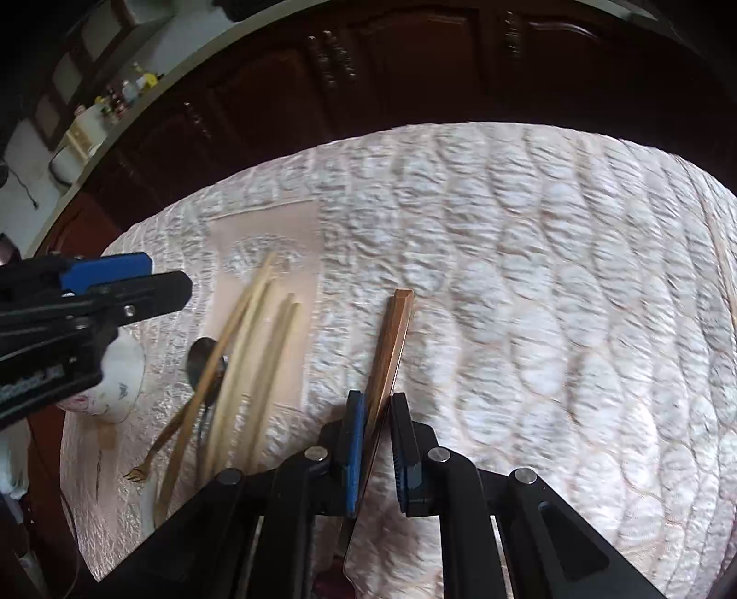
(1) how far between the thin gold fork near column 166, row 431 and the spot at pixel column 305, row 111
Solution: 29.2 in
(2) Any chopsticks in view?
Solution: yep
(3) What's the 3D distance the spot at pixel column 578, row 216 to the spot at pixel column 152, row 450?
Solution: 12.6 in
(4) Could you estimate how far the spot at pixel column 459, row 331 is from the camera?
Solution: 5.3 in
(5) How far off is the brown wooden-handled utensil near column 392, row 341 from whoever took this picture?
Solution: 5.4 in
